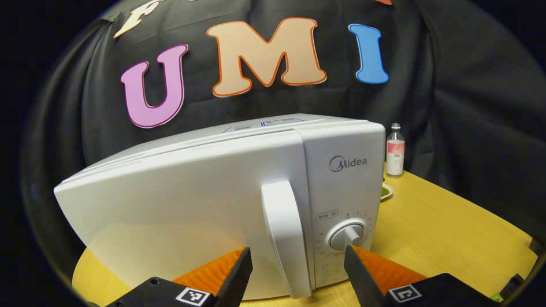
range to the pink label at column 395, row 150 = 44 cm.
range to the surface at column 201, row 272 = 9 cm.
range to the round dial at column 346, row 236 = 13 cm.
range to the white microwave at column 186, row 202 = 12 cm.
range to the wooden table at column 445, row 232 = 20 cm.
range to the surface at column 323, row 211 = 13 cm.
